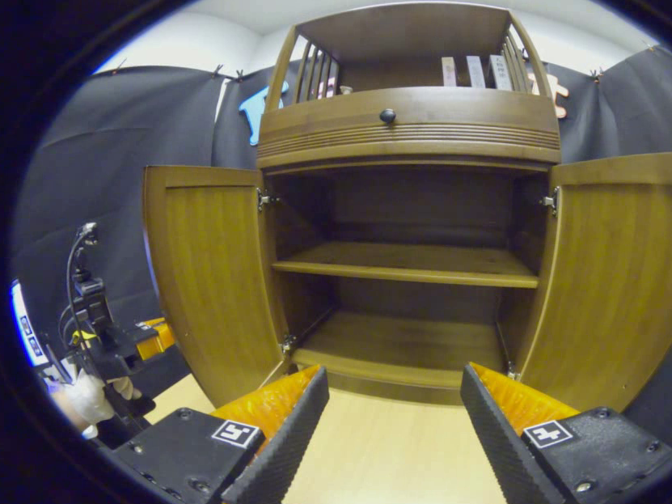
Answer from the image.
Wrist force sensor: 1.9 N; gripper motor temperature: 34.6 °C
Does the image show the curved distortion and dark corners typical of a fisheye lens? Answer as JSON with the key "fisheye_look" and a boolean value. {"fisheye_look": true}
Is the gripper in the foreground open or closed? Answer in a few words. It is open.
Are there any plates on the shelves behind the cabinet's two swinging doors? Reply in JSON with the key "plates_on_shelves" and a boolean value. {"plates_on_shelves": false}
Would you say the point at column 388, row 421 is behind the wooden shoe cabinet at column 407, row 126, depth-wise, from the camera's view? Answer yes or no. yes
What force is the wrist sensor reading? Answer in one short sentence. The wrist force sensor reads 1.9 N.
